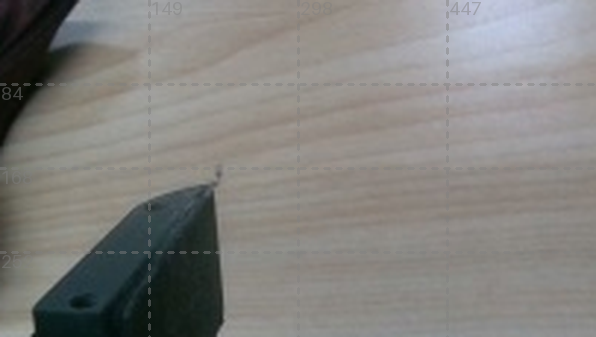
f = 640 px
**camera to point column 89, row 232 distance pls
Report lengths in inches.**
Point column 89, row 232 sits 6.6 inches from the camera.

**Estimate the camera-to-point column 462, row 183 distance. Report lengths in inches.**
The estimated depth of point column 462, row 183 from the camera is 5.9 inches.

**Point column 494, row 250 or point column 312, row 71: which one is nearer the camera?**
Comparing point column 494, row 250 with point column 312, row 71, the nearer to the camera is point column 494, row 250.

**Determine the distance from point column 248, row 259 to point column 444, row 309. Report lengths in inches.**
Between point column 248, row 259 and point column 444, row 309, the distance is 1.9 inches.

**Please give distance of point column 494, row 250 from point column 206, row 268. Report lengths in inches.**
Taking depth into account, point column 494, row 250 and point column 206, row 268 are 2.7 inches apart.

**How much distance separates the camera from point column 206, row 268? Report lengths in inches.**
The camera is separated from point column 206, row 268 by 3.8 inches.

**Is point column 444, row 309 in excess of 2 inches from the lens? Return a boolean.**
true

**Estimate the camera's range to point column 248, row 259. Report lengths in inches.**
The depth of point column 248, row 259 is 6.0 inches.

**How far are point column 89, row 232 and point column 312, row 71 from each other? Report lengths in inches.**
A string stretched from point column 89, row 232 to point column 312, row 71 would measure 2.9 inches.

